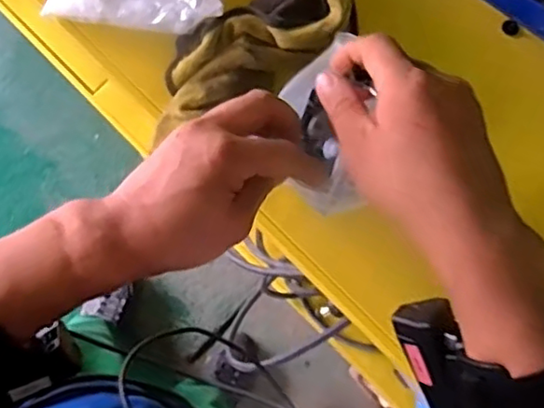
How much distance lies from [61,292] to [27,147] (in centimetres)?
113.5

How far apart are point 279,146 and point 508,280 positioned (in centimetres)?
14.1

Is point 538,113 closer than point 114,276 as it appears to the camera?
No

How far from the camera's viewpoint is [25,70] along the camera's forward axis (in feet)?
4.412

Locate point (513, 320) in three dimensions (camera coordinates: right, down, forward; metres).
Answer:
(0.115, 0.055, 0.320)

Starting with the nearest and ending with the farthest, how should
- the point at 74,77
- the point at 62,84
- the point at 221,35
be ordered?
the point at 221,35
the point at 74,77
the point at 62,84

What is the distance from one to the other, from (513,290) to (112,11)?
447 mm

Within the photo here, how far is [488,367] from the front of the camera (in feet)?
1.091

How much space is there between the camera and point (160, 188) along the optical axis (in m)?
0.352

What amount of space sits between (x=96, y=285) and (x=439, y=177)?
0.638 ft

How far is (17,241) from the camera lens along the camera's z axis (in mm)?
339

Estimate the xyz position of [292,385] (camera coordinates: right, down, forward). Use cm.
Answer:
(4.0, 38.6, 140.4)

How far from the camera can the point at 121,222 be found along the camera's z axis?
1.140ft

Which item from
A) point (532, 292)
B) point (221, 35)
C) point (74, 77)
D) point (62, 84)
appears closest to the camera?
point (532, 292)

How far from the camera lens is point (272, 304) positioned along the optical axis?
143.6cm

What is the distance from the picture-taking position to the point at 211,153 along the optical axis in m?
0.350

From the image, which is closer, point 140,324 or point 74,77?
point 74,77

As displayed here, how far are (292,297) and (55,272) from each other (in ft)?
2.791

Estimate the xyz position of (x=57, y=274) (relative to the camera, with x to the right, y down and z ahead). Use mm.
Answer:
(-115, 37, 329)

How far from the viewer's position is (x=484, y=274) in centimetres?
32.4

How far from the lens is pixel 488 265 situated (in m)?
0.324

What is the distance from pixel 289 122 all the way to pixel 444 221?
11.5 centimetres
